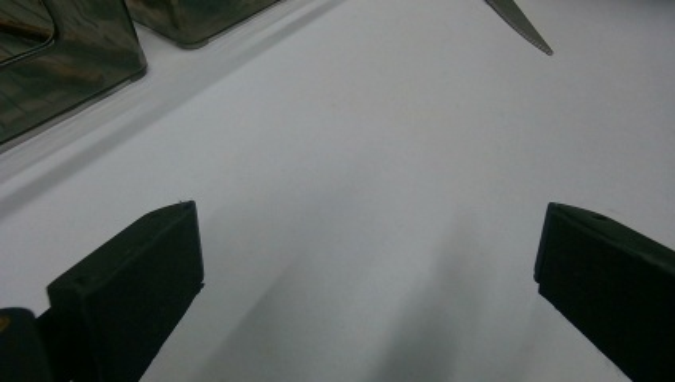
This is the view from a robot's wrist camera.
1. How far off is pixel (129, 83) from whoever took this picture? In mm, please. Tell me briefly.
The camera is separated from pixel (129, 83) by 178 mm.
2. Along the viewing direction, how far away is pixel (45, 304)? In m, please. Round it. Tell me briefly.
In camera coordinates, pixel (45, 304) has a depth of 0.11 m.
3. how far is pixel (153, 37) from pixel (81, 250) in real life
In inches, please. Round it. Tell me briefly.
The 3D distance between pixel (81, 250) and pixel (153, 37) comes to 5 in.
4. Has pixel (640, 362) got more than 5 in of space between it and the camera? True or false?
false
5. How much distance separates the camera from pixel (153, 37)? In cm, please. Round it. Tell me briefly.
In this image, the depth of pixel (153, 37) is roughly 20 cm.
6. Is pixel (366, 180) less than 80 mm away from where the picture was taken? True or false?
false
